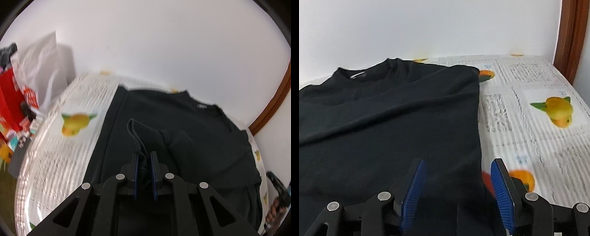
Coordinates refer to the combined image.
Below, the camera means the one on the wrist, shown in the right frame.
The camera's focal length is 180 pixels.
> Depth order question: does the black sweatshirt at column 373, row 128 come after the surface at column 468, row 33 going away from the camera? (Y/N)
N
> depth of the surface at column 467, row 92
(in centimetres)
27.4 cm
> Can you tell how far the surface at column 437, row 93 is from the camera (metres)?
0.280 m
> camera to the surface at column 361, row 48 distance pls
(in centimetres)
41.8 cm
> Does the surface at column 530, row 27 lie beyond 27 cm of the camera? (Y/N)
Y
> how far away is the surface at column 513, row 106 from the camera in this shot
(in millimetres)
281 mm
